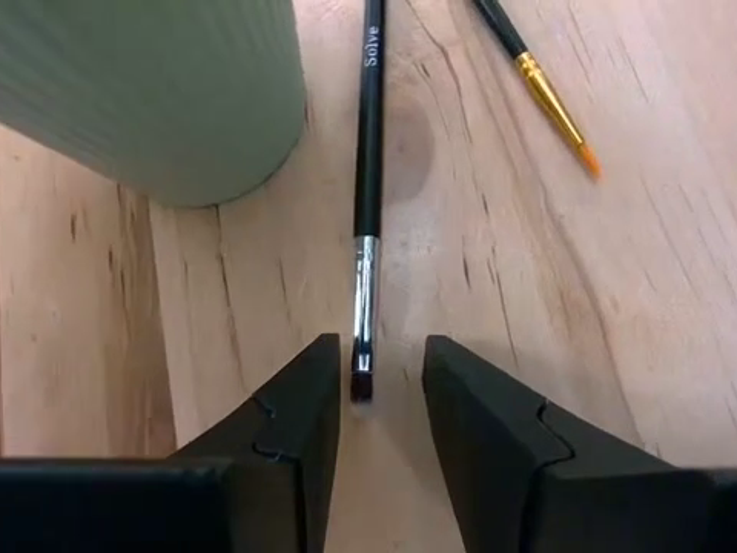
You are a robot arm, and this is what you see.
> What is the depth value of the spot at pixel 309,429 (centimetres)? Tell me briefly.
Estimated at 6.6 cm.
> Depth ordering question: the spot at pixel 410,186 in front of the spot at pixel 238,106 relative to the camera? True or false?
false
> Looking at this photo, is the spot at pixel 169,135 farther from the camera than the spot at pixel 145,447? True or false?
false
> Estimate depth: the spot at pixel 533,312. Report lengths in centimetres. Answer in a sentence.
It's roughly 10.6 cm from the lens.
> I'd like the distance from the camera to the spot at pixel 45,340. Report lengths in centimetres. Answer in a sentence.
Its depth is about 11.3 cm.
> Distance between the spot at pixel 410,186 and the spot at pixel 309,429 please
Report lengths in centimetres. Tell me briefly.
Just about 6.5 cm.
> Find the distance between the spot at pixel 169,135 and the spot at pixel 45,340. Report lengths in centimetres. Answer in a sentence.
I get 6.6 cm.
